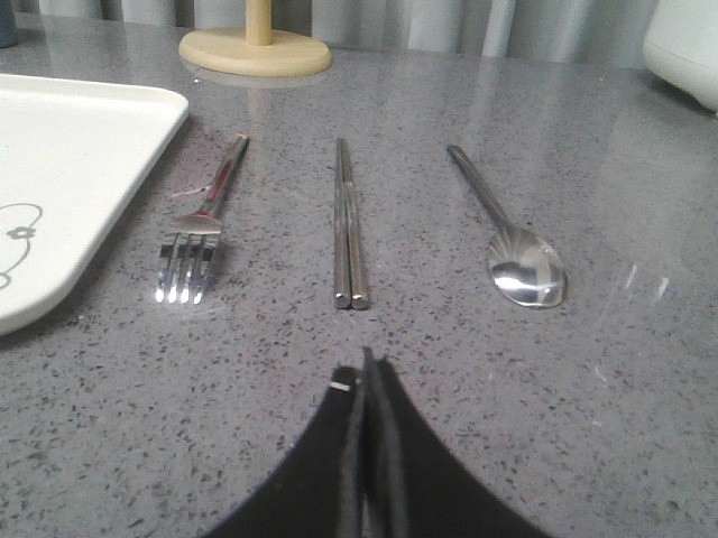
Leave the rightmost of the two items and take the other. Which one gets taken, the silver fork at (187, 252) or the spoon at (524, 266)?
the silver fork

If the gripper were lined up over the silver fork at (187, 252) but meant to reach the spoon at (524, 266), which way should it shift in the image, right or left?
right

